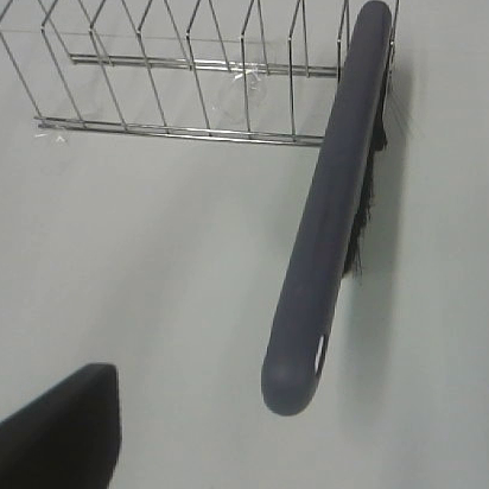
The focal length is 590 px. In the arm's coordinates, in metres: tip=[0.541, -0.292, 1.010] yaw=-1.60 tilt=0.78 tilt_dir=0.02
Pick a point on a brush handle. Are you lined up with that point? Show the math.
Brush handle: at (334, 213)
Going straight down, the gripper lands at: (325, 480)
Error right in the picture ~ 0.007 m
Error up in the picture ~ 0.131 m
Picture right, in the arm's axes = (cos(yaw), sin(yaw)) = (cos(-1.60), sin(-1.60)) = (-0.029, -1.000)
Picture up, in the arm's axes = (-sin(yaw), cos(yaw)) = (1.000, -0.029)
Move = error right * picture right + error up * picture up = 0.007 * (-0.029, -1.000) + 0.131 * (1.000, -0.029) = (0.131, -0.011) m
Target = tip + move = (0.541, -0.292) + (0.131, -0.011) = (0.672, -0.303) m
Distance to move = sqrt(0.131**2 + (-0.011)**2) = 0.131 m
Lined up (within 0.02 m)? 0.131 >= 0.02, so no
